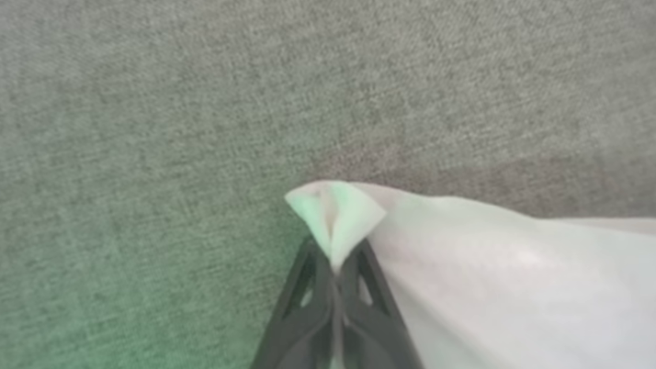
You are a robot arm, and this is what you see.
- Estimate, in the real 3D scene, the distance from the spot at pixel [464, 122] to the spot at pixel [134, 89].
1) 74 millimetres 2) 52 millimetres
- 1)
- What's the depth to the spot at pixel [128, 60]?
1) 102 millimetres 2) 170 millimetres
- 1)
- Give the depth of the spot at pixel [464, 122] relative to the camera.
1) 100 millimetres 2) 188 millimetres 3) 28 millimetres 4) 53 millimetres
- 1)
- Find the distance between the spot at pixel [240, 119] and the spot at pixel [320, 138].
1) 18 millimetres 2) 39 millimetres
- 1)
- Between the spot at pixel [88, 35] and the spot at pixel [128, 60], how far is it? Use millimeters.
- 11 millimetres
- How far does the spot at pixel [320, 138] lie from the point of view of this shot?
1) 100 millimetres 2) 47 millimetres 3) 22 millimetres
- 1)
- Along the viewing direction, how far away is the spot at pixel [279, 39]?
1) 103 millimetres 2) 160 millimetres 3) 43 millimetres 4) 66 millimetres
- 1)
